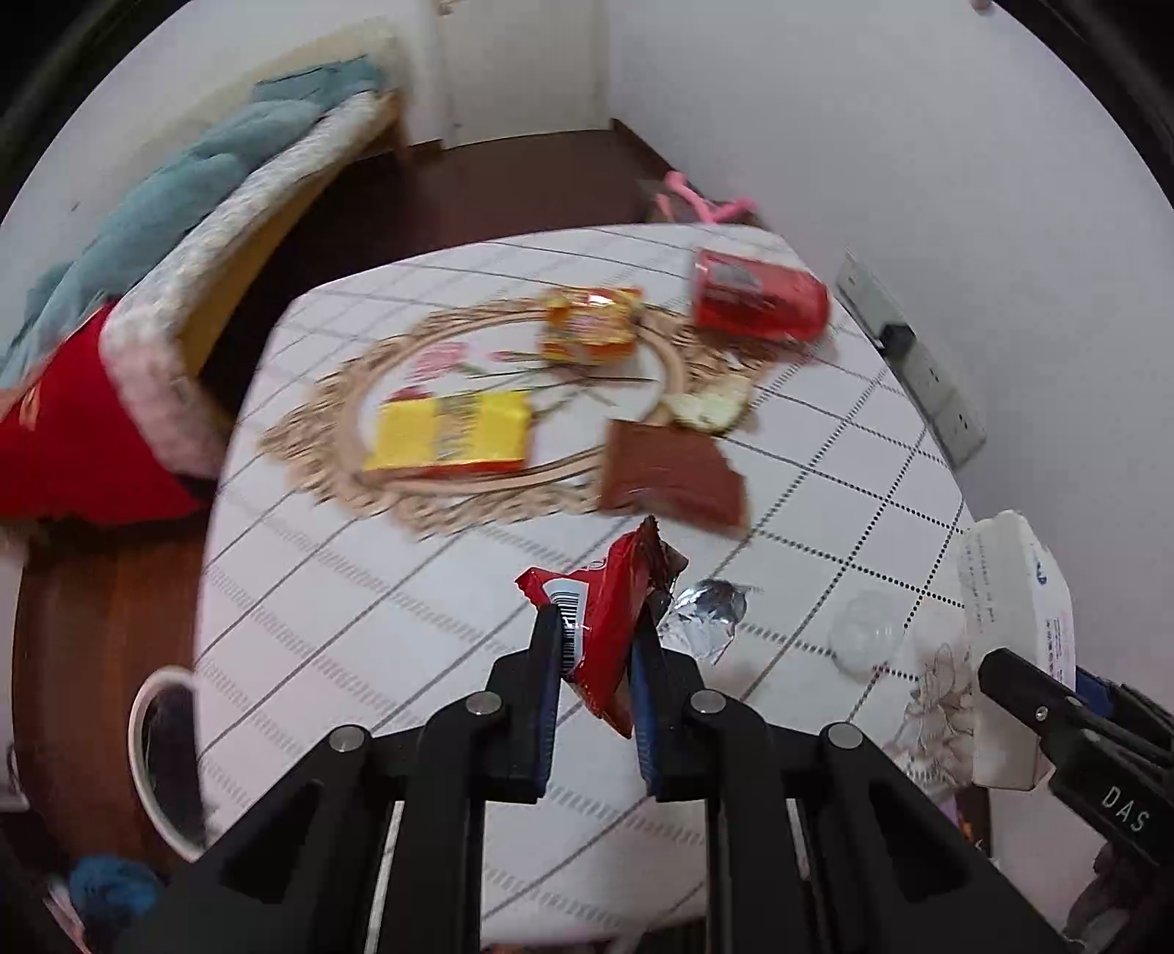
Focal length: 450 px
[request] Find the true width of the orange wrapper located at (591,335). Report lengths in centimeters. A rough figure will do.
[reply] Approx. 7 cm
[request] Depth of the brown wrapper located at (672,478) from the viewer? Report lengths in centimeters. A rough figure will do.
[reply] Approx. 25 cm
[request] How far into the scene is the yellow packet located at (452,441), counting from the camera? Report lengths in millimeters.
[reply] Approx. 271 mm
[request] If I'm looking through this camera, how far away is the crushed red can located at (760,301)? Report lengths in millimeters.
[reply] Approx. 288 mm
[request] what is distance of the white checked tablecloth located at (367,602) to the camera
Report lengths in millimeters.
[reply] Approx. 230 mm
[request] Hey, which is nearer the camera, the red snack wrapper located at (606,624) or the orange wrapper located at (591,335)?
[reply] The red snack wrapper
